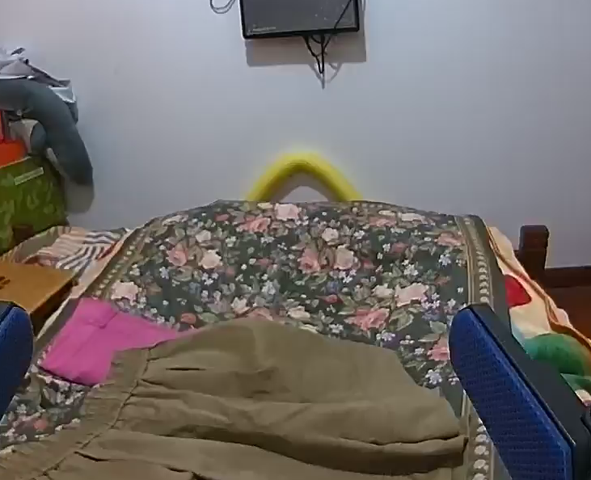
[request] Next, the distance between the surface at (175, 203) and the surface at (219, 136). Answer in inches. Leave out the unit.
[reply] 12.9
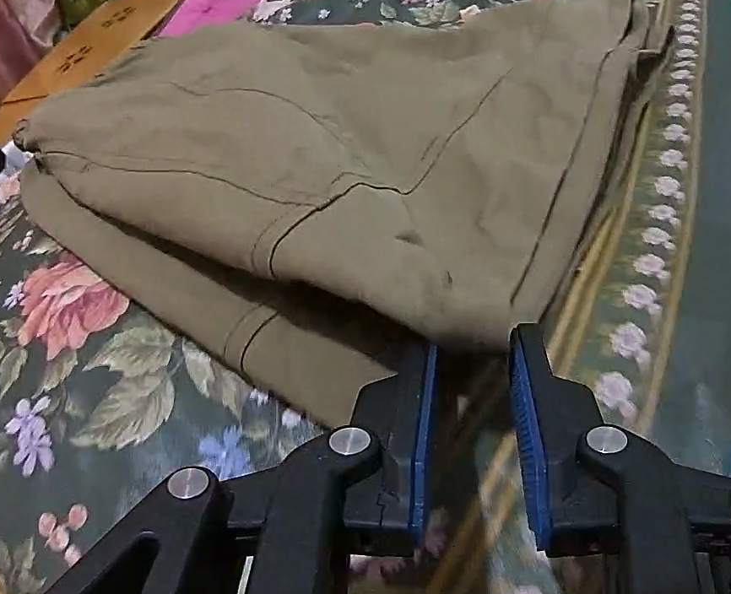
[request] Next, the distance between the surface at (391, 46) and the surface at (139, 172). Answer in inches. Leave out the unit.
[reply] 8.1
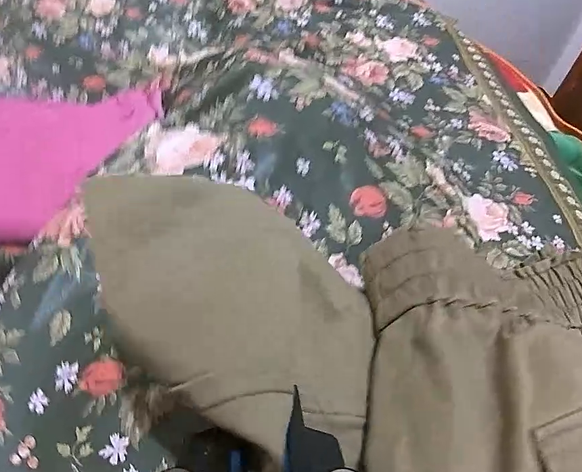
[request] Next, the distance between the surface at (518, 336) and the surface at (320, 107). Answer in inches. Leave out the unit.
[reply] 8.6
